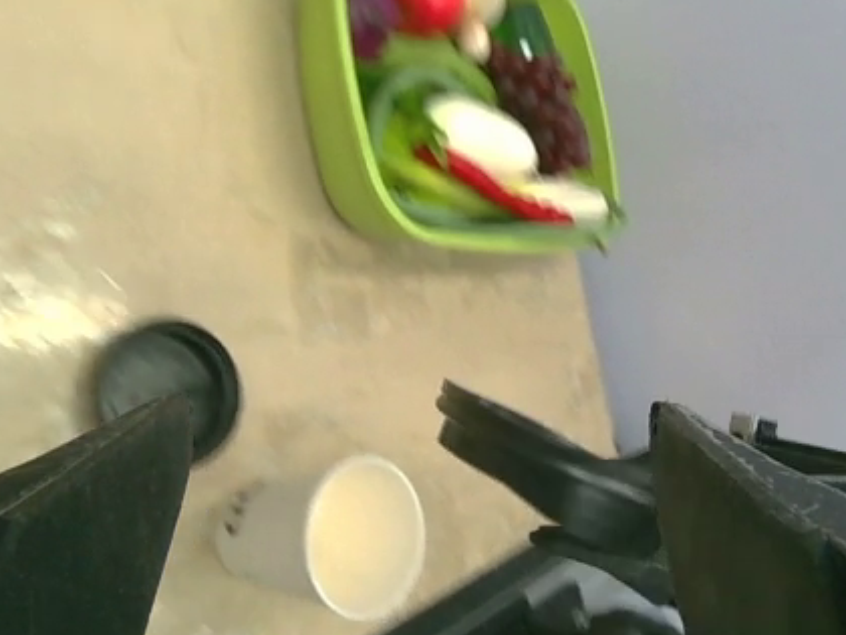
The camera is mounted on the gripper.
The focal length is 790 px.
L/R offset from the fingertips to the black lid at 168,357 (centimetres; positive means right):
-17.1
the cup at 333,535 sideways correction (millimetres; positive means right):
-69
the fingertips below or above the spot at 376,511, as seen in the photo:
above
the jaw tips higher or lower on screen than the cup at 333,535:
higher
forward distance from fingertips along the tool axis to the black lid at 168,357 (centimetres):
21.2
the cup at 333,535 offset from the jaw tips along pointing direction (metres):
0.130
